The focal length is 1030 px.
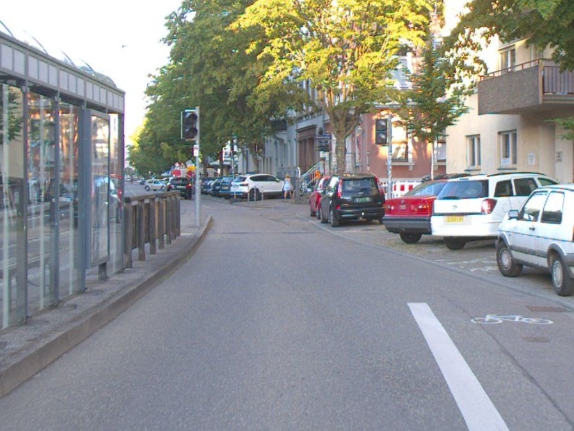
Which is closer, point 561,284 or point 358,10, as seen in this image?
point 561,284

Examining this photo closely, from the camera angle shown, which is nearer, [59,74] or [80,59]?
[59,74]

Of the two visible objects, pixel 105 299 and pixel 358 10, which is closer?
pixel 105 299

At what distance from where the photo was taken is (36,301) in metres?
12.2

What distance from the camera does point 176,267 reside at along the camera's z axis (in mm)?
17791

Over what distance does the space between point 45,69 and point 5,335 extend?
2724 millimetres

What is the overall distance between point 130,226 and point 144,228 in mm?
1423

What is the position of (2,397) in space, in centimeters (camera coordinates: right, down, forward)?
(-199, 121, 755)

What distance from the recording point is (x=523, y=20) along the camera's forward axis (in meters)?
19.6

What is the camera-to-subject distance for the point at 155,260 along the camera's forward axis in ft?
59.6

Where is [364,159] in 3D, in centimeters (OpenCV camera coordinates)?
(411, -282, 5443)

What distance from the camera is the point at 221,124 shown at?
67.0 meters

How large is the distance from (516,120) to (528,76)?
497cm

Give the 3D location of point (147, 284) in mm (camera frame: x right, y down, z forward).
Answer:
(-1870, 878, 14211)

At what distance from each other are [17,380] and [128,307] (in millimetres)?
4718

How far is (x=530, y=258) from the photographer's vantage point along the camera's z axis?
1500 centimetres

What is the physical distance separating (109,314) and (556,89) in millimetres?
20443

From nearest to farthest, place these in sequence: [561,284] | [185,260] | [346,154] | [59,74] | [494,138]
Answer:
[59,74] < [561,284] < [185,260] < [494,138] < [346,154]

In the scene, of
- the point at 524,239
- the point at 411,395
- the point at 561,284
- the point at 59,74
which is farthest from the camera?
the point at 524,239

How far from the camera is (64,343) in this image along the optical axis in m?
9.39

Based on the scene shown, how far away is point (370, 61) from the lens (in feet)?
132

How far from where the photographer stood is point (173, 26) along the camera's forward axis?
2562 inches

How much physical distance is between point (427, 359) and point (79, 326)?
3.35m
